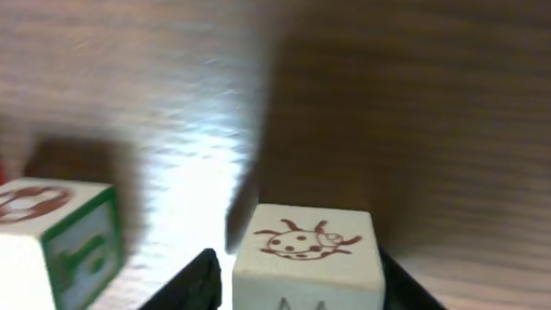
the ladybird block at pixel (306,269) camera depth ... 7.3 centimetres
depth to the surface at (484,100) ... 8.2 centimetres
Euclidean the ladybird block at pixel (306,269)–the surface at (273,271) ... 0.7 centimetres
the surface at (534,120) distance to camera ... 8.2 centimetres
